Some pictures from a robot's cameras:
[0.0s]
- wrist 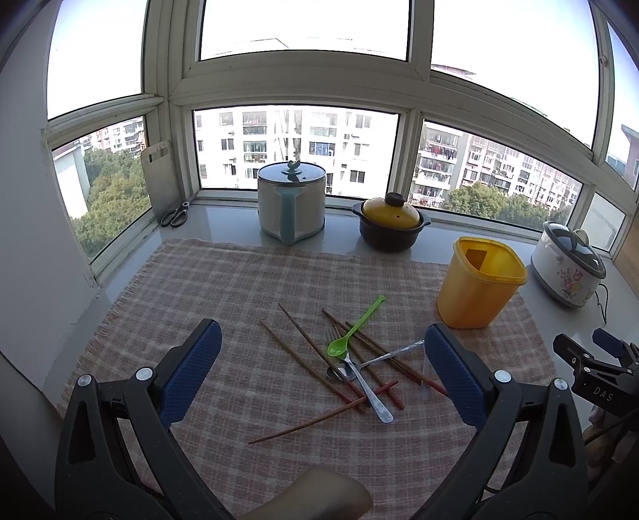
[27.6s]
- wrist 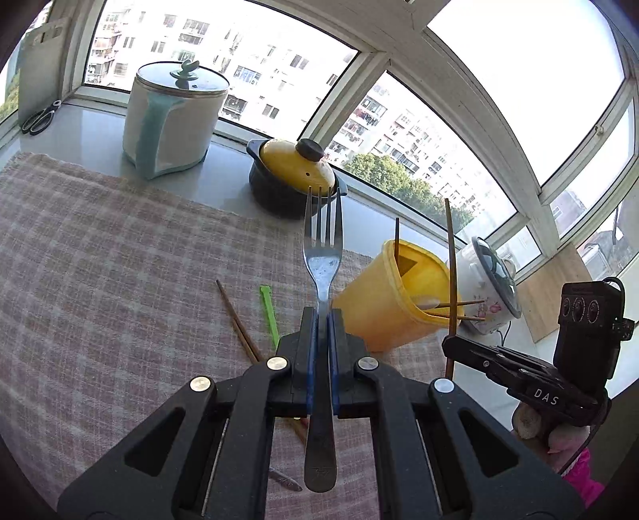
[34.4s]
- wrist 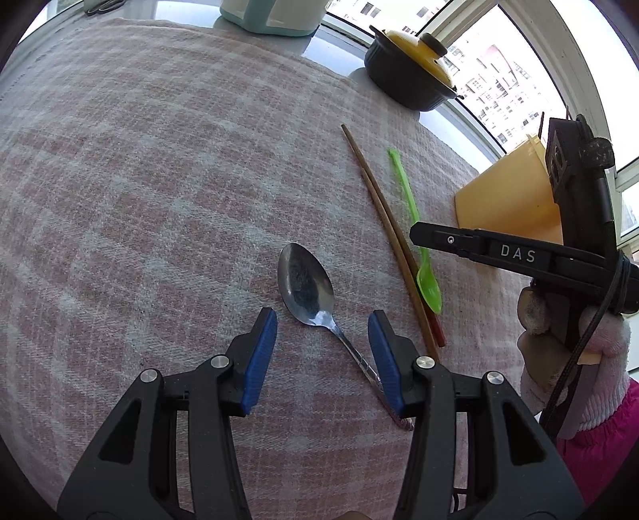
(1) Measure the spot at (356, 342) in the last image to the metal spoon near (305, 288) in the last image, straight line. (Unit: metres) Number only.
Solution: 0.050
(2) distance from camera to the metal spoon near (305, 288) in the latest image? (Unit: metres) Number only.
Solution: 0.139
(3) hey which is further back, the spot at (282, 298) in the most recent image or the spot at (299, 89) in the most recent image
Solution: spot at (299, 89) in the most recent image
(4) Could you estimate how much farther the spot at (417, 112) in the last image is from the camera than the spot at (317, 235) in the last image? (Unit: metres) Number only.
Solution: 0.175
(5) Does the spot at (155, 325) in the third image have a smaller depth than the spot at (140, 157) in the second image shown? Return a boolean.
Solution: True
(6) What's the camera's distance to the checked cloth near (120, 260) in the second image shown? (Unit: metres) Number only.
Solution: 0.222
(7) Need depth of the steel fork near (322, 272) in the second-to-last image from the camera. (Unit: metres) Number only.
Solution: 0.137
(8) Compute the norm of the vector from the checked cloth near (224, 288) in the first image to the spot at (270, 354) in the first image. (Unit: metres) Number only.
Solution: 0.173
